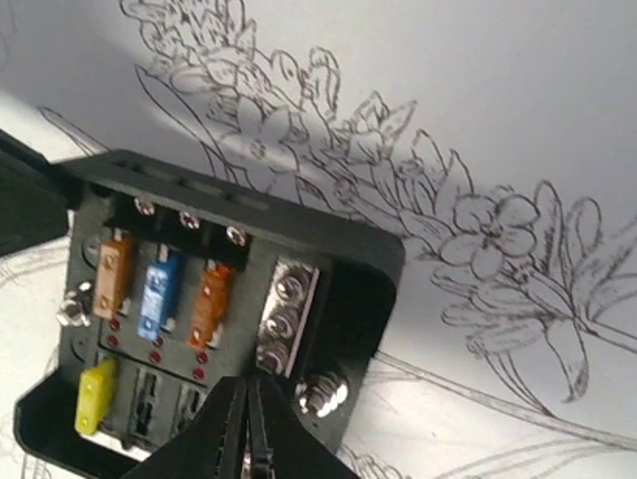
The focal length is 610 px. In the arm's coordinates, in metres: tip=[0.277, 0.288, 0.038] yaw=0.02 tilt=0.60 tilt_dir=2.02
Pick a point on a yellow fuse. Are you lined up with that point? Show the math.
Yellow fuse: at (97, 388)
Going straight down, the gripper lands at: (266, 345)
Error right in the image ≈ -0.037 m
Error up in the image ≈ -0.004 m
Image right, in the arm's axes = (cos(yaw), sin(yaw)) = (cos(0.02), sin(0.02)) = (1.000, 0.020)
Image up, in the arm's axes = (-sin(yaw), cos(yaw)) = (-0.020, 1.000)
Move = error right · image right + error up · image up = -0.037 · (1.000, 0.020) + (-0.004) · (-0.020, 1.000) = (-0.037, -0.005) m
Target = tip + move = (0.277, 0.288) + (-0.037, -0.005) = (0.240, 0.283) m
Length of the move = √((-0.037)² + (-0.005)²) = 0.037 m
Lined up (within 0.02 m)? 0.037 ≥ 0.02, so no
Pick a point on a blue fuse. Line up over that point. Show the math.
Blue fuse: at (162, 283)
Going straight down, the gripper lands at: (266, 345)
Error right in the image ≈ -0.015 m
Error up in the image ≈ 0.026 m
Image right, in the arm's axes = (cos(yaw), sin(yaw)) = (cos(0.02), sin(0.02)) = (1.000, 0.020)
Image up, in the arm's axes = (-sin(yaw), cos(yaw)) = (-0.020, 1.000)
Move = error right · image right + error up · image up = -0.015 · (1.000, 0.020) + 0.026 · (-0.020, 1.000) = (-0.016, 0.026) m
Target = tip + move = (0.277, 0.288) + (-0.016, 0.026) = (0.261, 0.314) m
Length of the move = √((-0.016)² + 0.026²) = 0.031 m
Lined up before the move (within 0.02 m)? 0.031 ≥ 0.02, so no
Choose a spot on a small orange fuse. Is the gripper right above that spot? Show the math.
Small orange fuse: at (213, 290)
Going straight down, the gripper lands at: (266, 345)
Error right in the image ≈ -0.003 m
Error up in the image ≈ 0.025 m
Image right, in the arm's axes = (cos(yaw), sin(yaw)) = (cos(0.02), sin(0.02)) = (1.000, 0.020)
Image up, in the arm's axes = (-sin(yaw), cos(yaw)) = (-0.020, 1.000)
Move = error right · image right + error up · image up = -0.003 · (1.000, 0.020) + 0.025 · (-0.020, 1.000) = (-0.004, 0.025) m
Target = tip + move = (0.277, 0.288) + (-0.004, 0.025) = (0.273, 0.313) m
Length of the move = √((-0.004)² + 0.025²) = 0.025 m
Lined up (within 0.02 m)? 0.025 ≥ 0.02, so no
